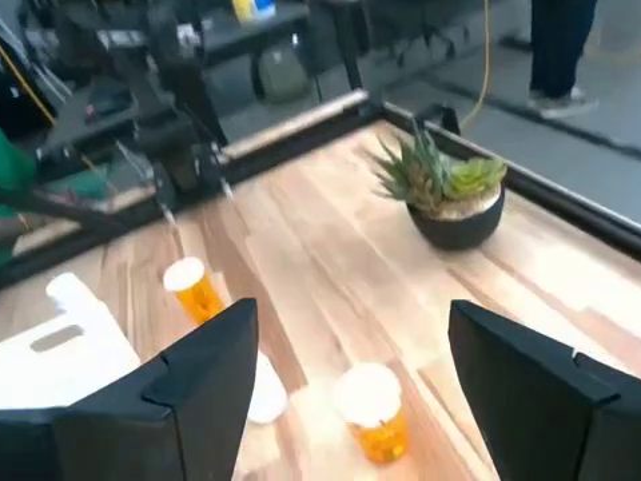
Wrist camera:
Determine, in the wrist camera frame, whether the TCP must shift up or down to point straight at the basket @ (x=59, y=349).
down
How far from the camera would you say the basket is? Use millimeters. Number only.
444
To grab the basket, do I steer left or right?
left
